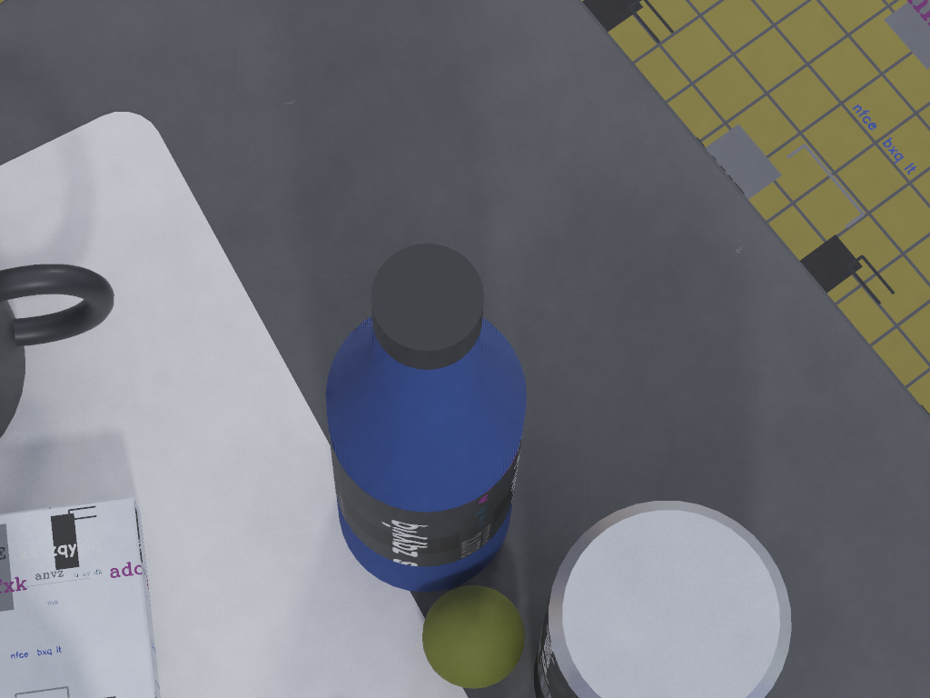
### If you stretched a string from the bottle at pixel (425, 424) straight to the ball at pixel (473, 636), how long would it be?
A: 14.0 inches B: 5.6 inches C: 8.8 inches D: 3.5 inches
B

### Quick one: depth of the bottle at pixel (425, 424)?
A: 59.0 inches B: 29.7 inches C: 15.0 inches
B

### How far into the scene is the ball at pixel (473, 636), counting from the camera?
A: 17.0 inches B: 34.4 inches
B

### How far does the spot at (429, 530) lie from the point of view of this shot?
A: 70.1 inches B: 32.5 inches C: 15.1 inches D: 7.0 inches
B

